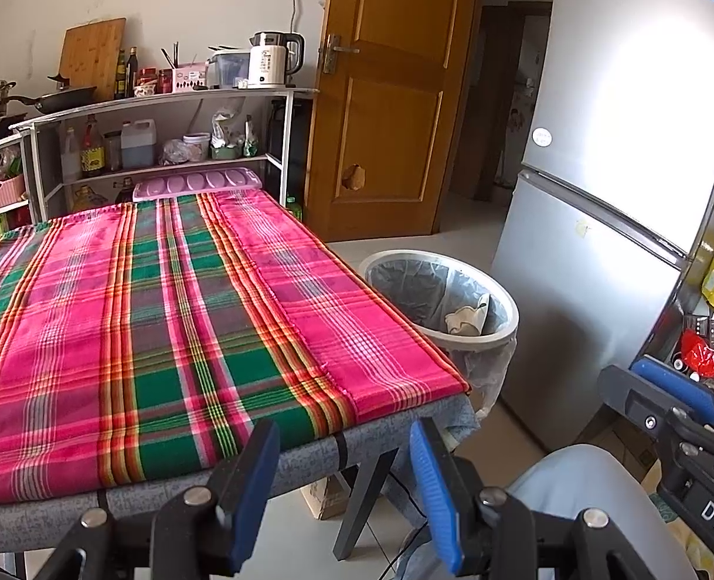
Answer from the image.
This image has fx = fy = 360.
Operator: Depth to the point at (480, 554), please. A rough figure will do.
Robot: 6 cm
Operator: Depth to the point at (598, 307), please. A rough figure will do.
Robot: 66 cm
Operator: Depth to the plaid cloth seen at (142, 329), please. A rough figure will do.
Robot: 28 cm
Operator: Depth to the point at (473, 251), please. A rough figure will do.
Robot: 197 cm
